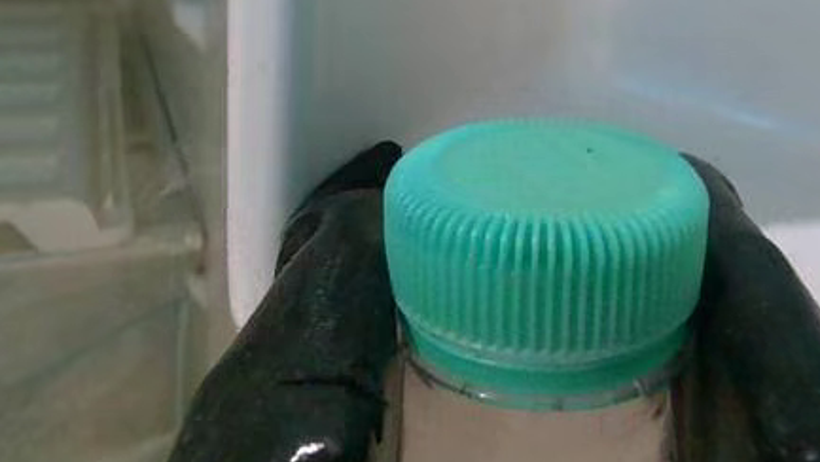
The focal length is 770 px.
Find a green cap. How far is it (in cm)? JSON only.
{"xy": [548, 239], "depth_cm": 6.2}
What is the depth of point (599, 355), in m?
0.06
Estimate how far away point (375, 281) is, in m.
0.07
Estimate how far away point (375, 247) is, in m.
0.07
